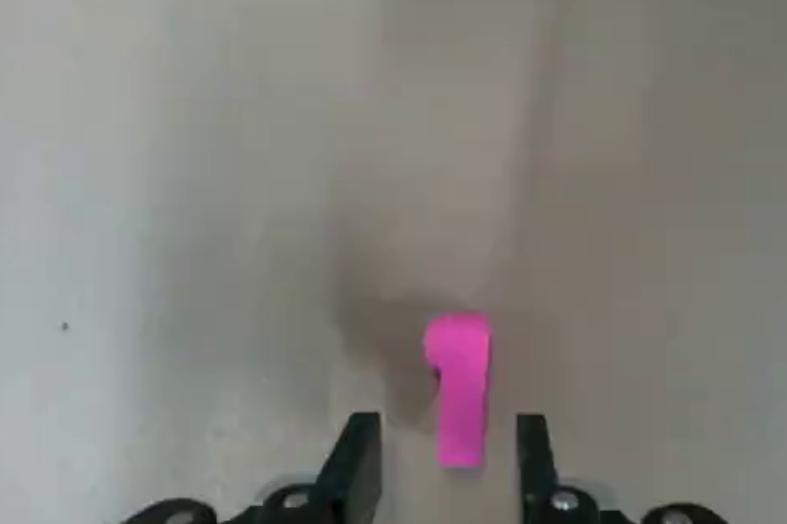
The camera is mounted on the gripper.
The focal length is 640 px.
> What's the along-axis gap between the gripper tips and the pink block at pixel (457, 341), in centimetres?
0.7 cm.
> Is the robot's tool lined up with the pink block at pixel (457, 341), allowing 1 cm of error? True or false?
False.
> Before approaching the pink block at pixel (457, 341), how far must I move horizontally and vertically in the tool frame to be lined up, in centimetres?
Right by 0.1 cm / up by 2.4 cm.
